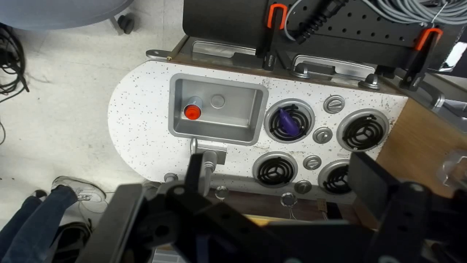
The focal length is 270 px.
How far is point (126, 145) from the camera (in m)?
0.79
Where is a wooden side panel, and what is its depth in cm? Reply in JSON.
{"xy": [419, 134], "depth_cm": 63.3}
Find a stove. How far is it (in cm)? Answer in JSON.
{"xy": [303, 149], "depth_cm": 77.5}
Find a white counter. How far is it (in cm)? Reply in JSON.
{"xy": [138, 117], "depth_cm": 73.3}
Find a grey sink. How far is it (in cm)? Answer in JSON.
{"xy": [219, 138], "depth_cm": 75.4}
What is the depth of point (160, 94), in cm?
69.5
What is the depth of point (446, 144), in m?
0.56
